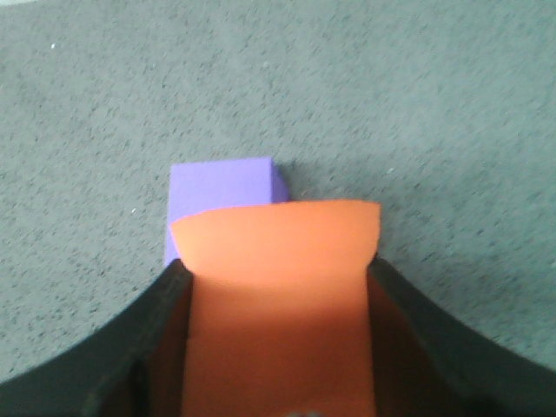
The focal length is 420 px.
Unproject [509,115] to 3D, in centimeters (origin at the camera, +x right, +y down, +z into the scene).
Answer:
(15.3, -4.9, 28.6)

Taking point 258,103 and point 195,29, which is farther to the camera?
point 195,29

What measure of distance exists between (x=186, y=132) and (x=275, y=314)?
0.245 meters

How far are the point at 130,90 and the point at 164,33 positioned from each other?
0.059 m

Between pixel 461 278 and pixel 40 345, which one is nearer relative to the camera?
pixel 461 278

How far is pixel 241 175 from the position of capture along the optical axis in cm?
24.1

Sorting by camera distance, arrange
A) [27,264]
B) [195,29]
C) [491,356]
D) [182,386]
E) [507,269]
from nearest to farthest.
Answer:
[491,356] → [182,386] → [507,269] → [27,264] → [195,29]

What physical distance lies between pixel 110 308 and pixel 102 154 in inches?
4.75

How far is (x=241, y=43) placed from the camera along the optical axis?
348 mm

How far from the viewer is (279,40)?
342 millimetres

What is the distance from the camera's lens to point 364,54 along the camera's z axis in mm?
323

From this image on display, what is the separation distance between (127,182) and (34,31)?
196 mm

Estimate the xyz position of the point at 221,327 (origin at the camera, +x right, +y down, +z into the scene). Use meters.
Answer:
(-0.014, 0.034, 0.106)

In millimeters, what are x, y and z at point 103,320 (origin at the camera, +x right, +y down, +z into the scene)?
(-119, 89, 291)

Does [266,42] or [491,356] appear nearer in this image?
[491,356]

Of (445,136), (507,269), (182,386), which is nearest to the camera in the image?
(182,386)

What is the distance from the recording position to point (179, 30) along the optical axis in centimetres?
36.6

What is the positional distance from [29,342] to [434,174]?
11.75 inches

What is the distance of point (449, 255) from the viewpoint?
26.3 cm

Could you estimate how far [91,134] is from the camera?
1.136 feet

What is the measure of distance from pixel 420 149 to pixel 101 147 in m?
0.242

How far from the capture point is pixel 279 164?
30.3cm

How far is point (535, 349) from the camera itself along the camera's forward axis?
237 millimetres
